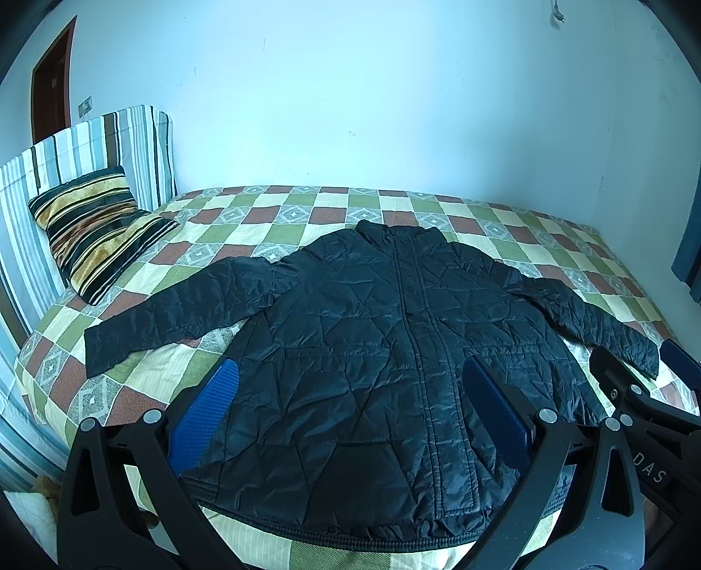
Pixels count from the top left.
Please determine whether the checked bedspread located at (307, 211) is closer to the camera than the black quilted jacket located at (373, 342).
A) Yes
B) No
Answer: B
